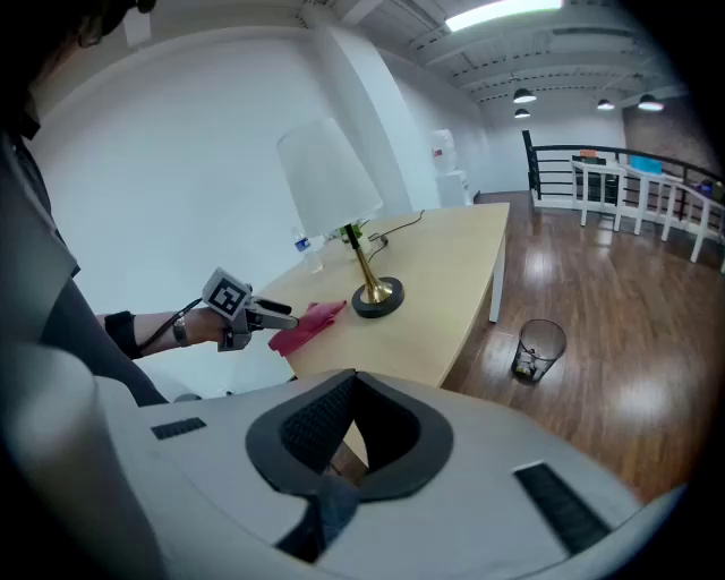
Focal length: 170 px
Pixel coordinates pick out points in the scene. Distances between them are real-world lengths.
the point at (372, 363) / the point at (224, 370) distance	42 in
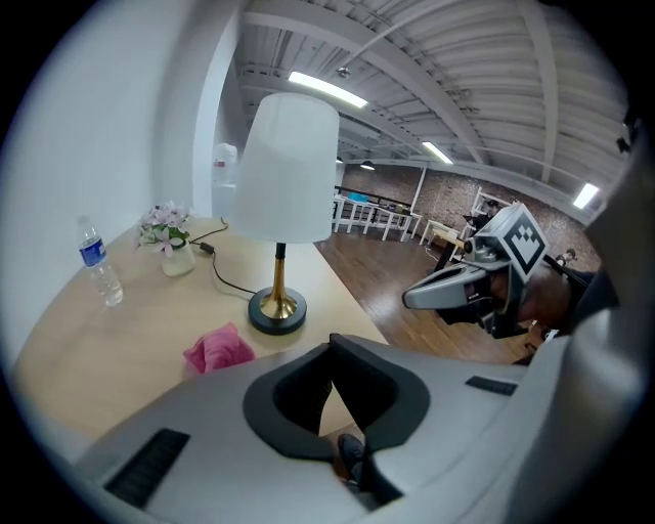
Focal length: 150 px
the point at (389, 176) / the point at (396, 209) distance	109 in
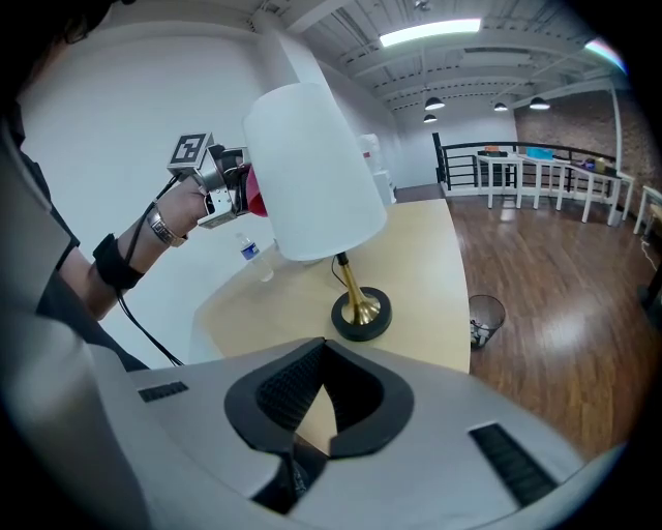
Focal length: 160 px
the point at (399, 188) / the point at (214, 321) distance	210 in
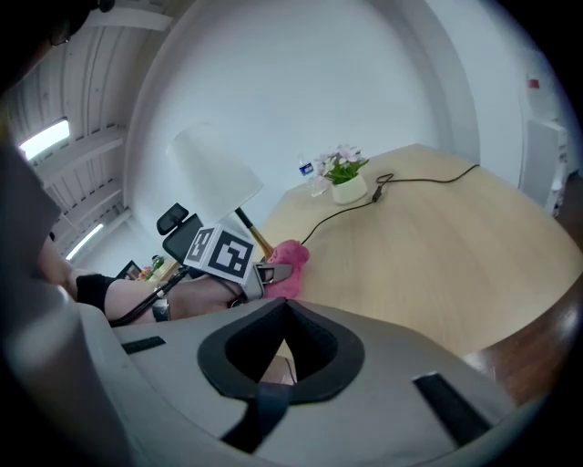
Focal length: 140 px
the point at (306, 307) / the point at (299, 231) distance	16 in
